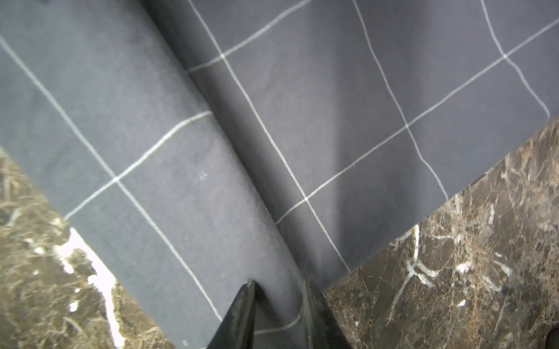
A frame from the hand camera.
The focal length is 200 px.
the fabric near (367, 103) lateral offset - Right by 6 centimetres
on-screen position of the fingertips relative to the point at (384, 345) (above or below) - Above
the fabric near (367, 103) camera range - 12 centimetres
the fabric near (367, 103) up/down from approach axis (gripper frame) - Up by 7 centimetres
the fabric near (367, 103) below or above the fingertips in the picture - Above
